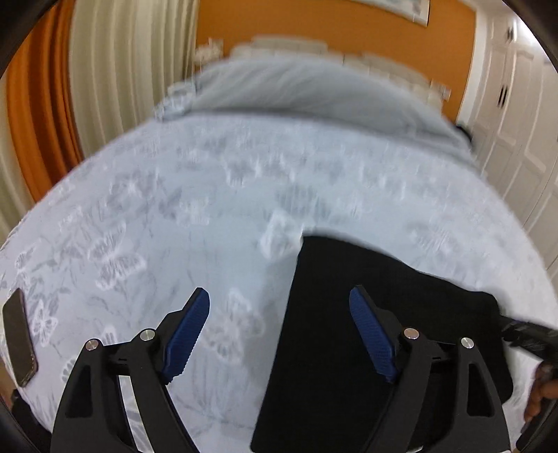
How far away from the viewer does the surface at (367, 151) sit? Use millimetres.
615mm
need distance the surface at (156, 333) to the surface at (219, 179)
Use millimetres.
360mm
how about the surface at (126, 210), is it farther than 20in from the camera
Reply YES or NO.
NO
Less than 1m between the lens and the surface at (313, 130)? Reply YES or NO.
YES
